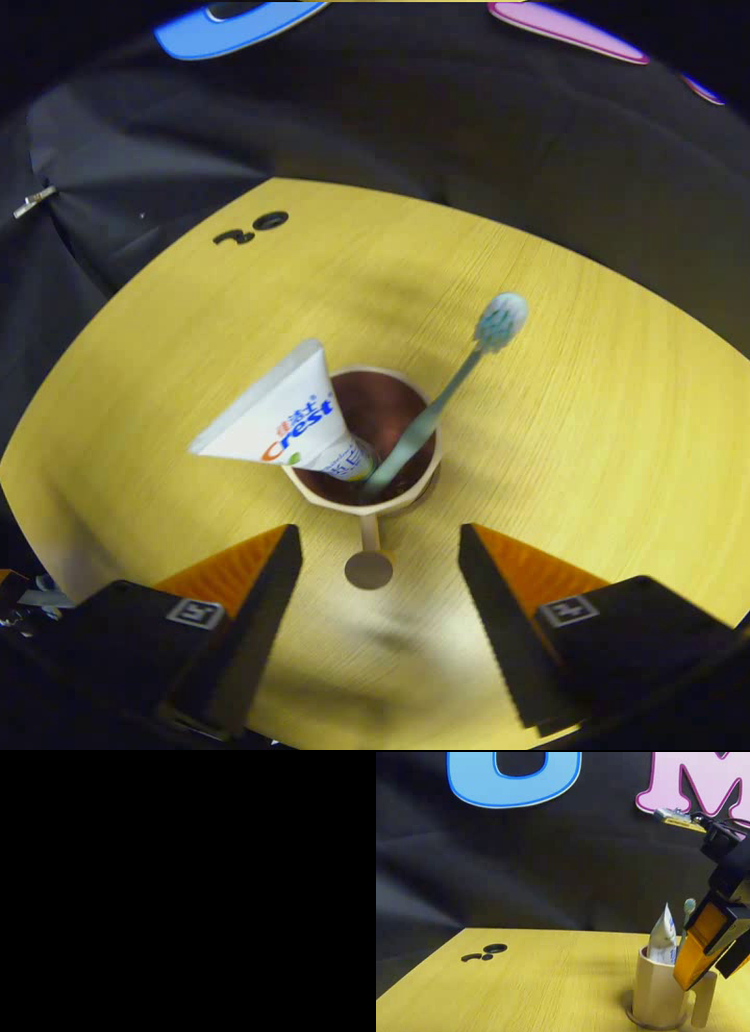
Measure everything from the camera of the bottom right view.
In camera coordinates, pixel x=627, y=948 has a depth of 62.7 centimeters.
Depth-wise, of pixel x=449, y=1012 and pixel x=629, y=974, the nearer is pixel x=449, y=1012.
Between the coaster at pixel x=660, y=1029 and pixel x=403, y=873, the more distant from the lens is pixel x=403, y=873.
The z-distance from the camera to pixel x=661, y=1013 is 33.8 centimeters.
The range from the camera to pixel x=734, y=911 is 21.3 centimeters.
In the real scene, the coaster at pixel x=660, y=1029 and pixel x=734, y=911 are separated by 22.5 centimeters, point to point.
The direct distance between pixel x=746, y=813 and pixel x=629, y=974 works out to 49.0 centimeters.
Straight-line distance, pixel x=661, y=1013 to pixel x=627, y=948: 29.1 centimeters.
